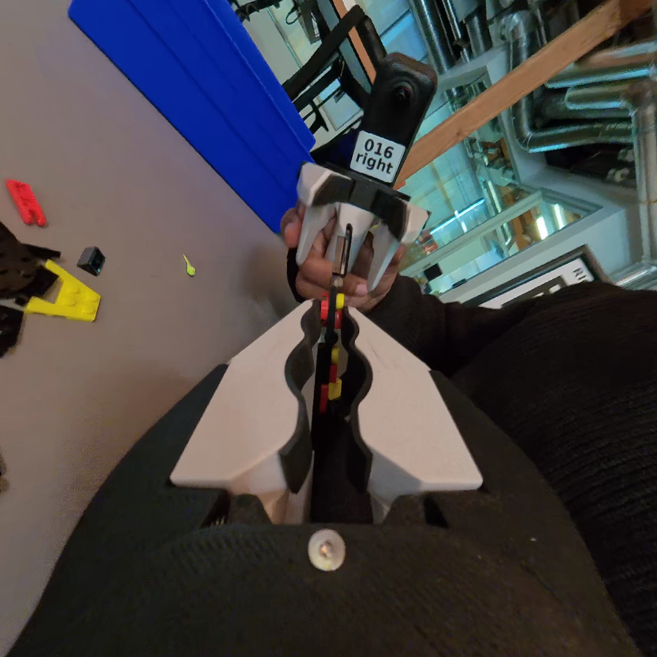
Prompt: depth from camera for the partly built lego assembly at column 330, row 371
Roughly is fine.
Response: 0.14 m

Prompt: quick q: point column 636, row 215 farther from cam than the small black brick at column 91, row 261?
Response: yes

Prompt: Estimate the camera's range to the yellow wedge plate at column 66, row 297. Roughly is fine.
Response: 0.15 m

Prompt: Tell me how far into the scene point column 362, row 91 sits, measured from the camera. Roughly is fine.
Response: 1.95 m

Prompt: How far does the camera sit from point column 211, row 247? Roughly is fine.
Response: 0.29 m

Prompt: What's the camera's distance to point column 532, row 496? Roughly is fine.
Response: 0.06 m

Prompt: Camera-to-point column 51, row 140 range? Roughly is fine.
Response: 0.19 m

